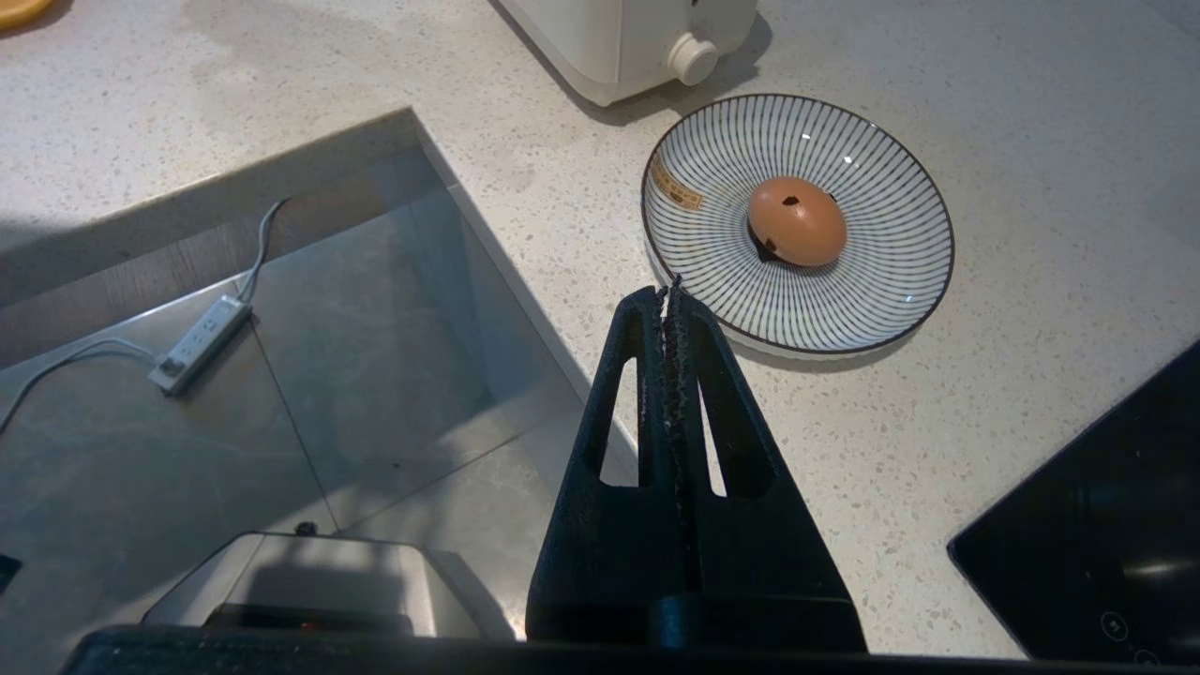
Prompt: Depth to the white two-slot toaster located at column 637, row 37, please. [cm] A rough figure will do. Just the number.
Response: 34

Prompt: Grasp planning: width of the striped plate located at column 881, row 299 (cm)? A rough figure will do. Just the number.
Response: 18

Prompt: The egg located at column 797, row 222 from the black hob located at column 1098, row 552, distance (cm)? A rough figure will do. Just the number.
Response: 22

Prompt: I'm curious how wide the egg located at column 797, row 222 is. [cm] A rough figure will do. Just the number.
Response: 5

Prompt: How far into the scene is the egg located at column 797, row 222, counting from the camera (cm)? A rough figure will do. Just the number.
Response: 32

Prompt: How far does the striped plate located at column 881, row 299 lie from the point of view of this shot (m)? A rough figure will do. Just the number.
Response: 0.35

